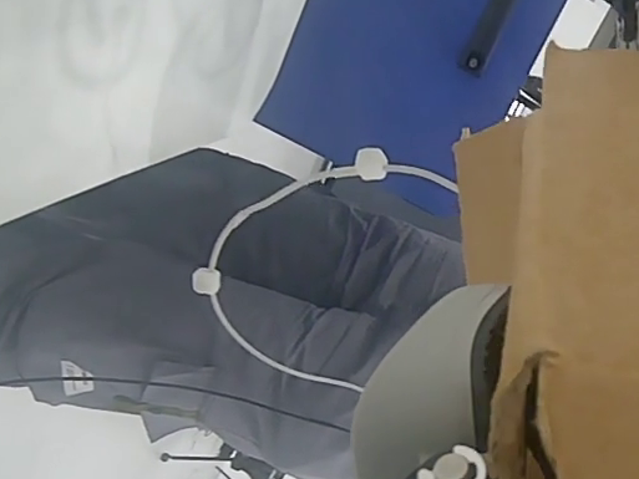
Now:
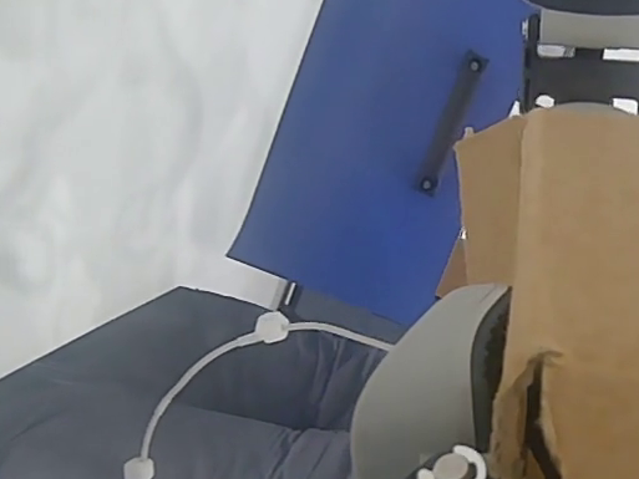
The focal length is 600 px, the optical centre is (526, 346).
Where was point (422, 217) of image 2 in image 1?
[465, 98]
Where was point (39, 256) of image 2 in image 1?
[39, 94]
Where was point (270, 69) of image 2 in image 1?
out of view
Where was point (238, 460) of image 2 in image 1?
[259, 334]
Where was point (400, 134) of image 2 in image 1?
[449, 1]
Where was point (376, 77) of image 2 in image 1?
out of view
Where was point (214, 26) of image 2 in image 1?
out of view
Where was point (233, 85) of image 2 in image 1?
out of view
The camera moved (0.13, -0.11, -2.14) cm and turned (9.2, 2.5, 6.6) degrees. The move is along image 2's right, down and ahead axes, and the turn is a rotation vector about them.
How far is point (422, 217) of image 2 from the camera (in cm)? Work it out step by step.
Match in image 1: (465, 98)
Lens distortion: small
With the camera's turn undone = (465, 98) rotated by (-9.2, -2.5, -6.6) degrees = (421, 213)
Shift in y = 213 - 217 = -4 px, too small to triangulate
Depth: about 59.6 cm
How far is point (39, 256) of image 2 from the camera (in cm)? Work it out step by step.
Match in image 1: (39, 94)
Lens distortion: too large to triangulate
Depth: about 22.9 cm
